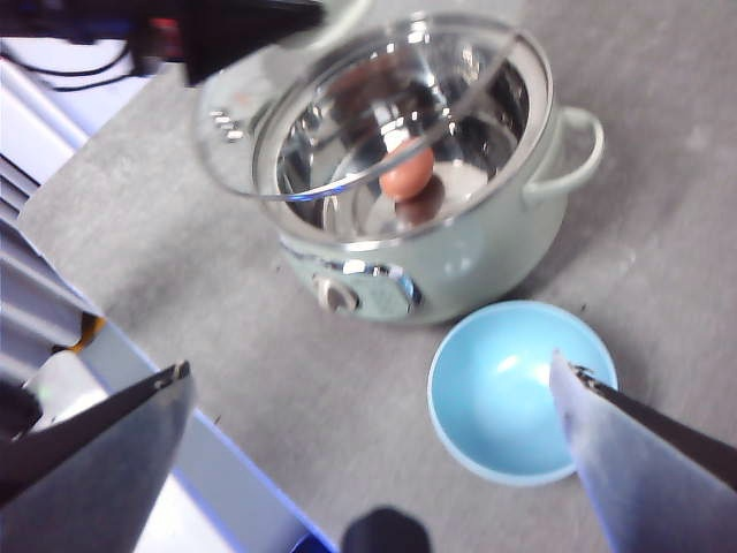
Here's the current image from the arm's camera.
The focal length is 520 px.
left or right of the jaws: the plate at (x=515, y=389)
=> Right.
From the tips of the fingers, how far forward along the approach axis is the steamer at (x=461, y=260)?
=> 21.3 cm ahead.
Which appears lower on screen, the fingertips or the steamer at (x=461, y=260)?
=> In the picture, the fingertips appear lower than the steamer at (x=461, y=260).
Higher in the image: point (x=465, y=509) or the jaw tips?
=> The jaw tips are higher in the image.
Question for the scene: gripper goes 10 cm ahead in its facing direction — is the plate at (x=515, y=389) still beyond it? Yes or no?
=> Yes.
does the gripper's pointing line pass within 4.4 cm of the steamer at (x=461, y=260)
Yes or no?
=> No.
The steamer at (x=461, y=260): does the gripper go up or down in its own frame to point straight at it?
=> The gripper should go down.
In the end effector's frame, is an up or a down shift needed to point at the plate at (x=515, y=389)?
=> Move the gripper down.
